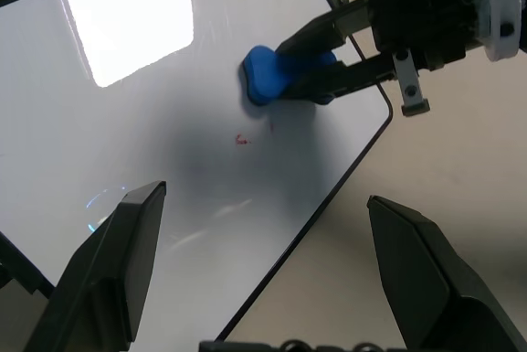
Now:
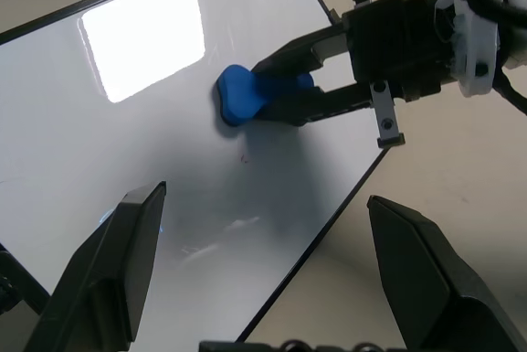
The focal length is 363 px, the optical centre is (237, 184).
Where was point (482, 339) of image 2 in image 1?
on the gripper
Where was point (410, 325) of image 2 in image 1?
on the gripper
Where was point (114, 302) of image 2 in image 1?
on the gripper
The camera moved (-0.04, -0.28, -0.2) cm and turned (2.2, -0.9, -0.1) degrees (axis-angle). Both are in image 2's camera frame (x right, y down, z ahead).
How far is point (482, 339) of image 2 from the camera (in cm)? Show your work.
In image 1: it moves with the camera, so can't triangulate
Estimated depth ≈ 7.5 cm
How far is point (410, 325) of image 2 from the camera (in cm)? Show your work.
In image 1: it moves with the camera, so can't triangulate
Estimated depth ≈ 9.3 cm
